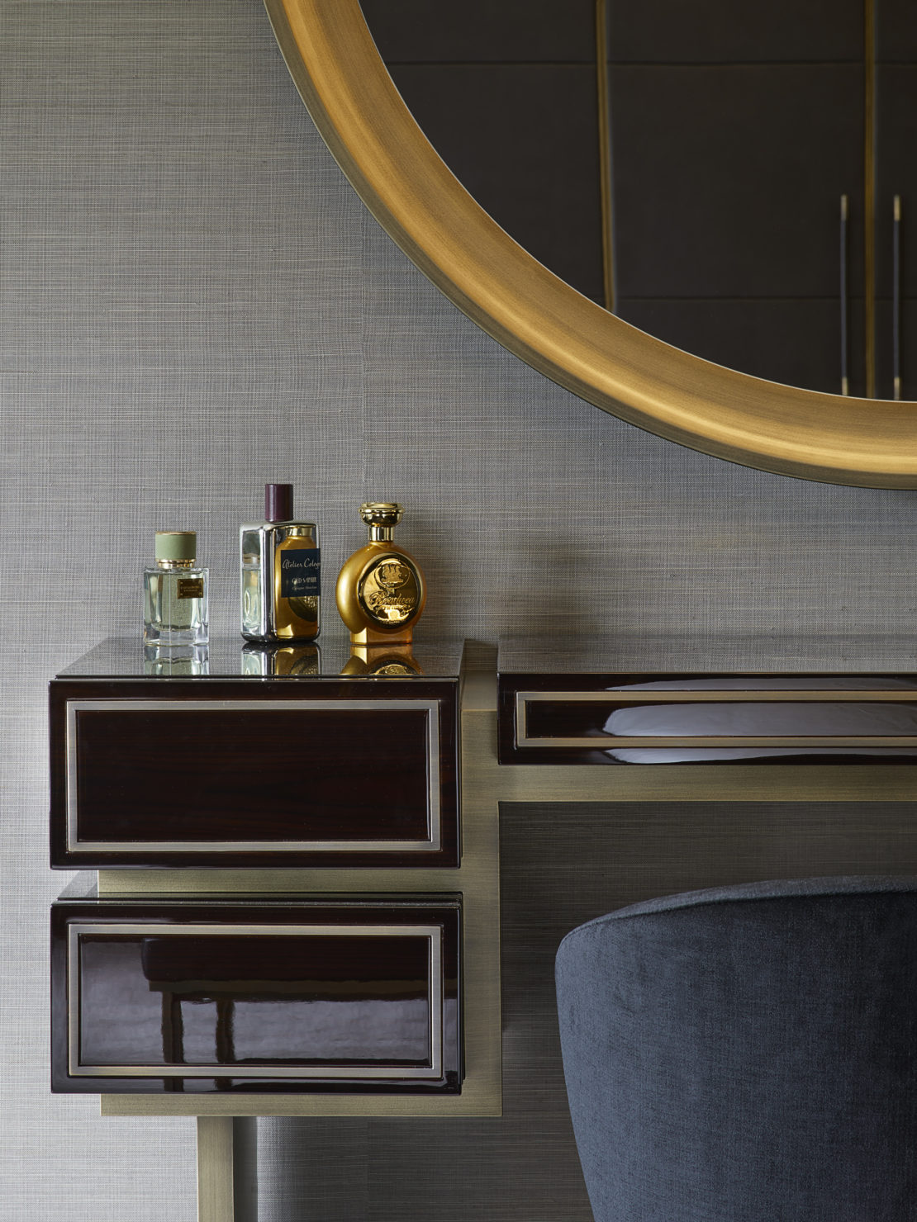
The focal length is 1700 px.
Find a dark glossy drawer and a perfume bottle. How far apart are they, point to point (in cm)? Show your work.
Dark glossy drawer: pixel (252, 775), depth ≈ 144.1 cm
Perfume bottle: pixel (280, 572), depth ≈ 158.2 cm
Difference in the image plane ≈ 17.5 cm
Depth difference = 158.2 - 144.1 = 14.1 cm
Distance = √(difference in the image plane² + depth difference²) = √(17.5² + 14.1²) = 22.5 cm
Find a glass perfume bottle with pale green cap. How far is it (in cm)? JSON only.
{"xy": [175, 593], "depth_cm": 158.4}
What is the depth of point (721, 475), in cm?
169.5
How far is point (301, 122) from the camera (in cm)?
167.6
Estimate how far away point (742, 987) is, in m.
1.132
